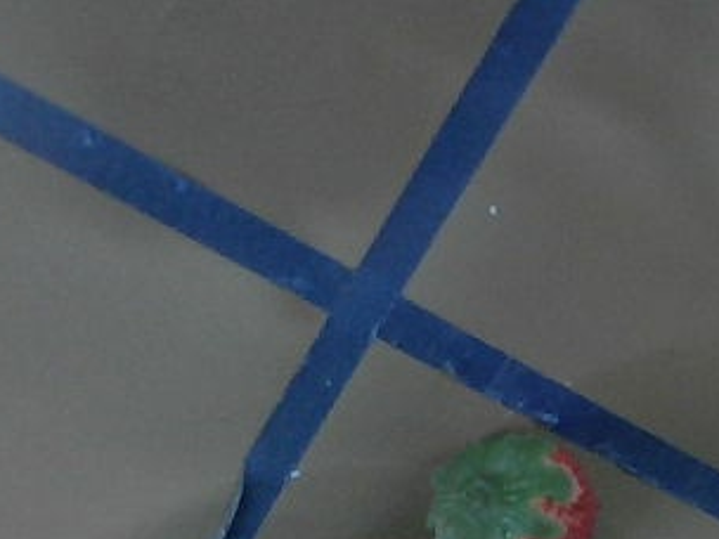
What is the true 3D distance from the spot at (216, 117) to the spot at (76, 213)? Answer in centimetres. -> ~3.1 centimetres
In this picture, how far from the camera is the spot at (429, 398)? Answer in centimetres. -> ~21.8 centimetres
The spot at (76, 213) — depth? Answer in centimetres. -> ~20.8 centimetres
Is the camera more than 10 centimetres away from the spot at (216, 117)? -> Yep
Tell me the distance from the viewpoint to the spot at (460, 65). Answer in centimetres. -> ~19.9 centimetres
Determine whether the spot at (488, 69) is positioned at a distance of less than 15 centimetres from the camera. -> Nope
